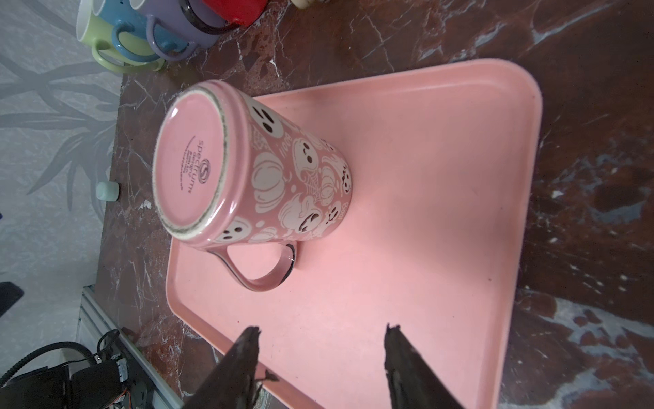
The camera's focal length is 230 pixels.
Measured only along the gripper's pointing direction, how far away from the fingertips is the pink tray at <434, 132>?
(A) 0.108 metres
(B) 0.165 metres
A
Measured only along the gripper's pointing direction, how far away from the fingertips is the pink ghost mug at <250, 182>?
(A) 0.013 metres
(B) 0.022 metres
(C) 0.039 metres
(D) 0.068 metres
C
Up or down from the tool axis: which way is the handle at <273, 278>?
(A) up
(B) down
B
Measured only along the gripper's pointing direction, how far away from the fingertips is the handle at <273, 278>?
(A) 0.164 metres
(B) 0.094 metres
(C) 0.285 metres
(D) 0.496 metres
B
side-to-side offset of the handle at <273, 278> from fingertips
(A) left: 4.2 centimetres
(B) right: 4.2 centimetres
A
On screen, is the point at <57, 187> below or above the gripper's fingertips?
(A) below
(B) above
B
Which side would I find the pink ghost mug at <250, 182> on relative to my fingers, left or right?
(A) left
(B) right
A
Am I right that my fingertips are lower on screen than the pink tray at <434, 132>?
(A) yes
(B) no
A
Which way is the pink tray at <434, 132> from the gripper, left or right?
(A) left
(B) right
B
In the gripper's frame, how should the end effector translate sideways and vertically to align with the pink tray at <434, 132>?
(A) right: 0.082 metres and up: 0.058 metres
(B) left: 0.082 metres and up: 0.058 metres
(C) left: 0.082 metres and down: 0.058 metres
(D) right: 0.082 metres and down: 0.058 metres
A
